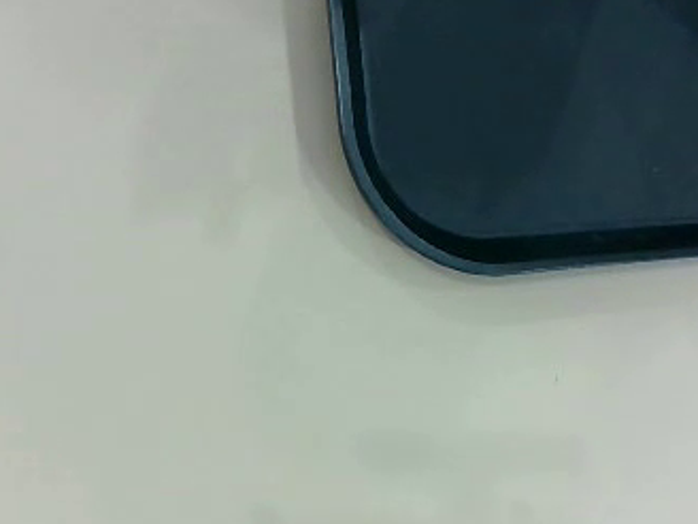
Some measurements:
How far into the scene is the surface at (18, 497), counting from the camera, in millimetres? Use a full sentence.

Relative to the camera, the surface at (18, 497) sits at a depth of 253 mm.

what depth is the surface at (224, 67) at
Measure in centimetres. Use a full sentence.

Seen from the camera, the surface at (224, 67) lies at a depth of 27.6 cm.

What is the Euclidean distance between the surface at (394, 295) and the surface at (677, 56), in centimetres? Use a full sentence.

The 3D distance between the surface at (394, 295) and the surface at (677, 56) comes to 17.8 cm.

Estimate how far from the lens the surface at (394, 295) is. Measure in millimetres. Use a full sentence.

The camera sees the surface at (394, 295) at a depth of 295 mm.

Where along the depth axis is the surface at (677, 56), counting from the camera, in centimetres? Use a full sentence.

Relative to the camera, the surface at (677, 56) sits at a depth of 33.0 cm.

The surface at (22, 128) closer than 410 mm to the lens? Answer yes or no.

yes

